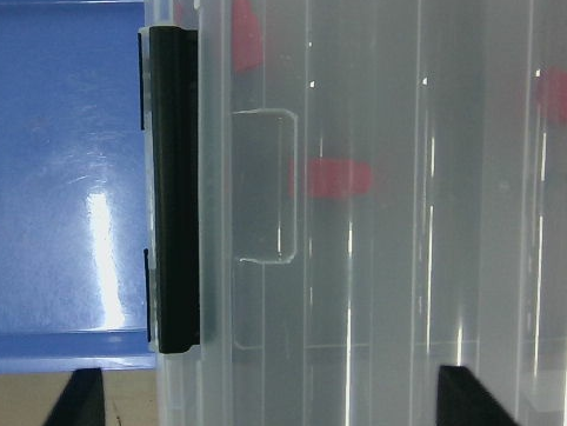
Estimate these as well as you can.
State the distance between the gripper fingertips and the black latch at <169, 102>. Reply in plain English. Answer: The black latch at <169, 102> is located 171 mm from the end effector's fingertips.
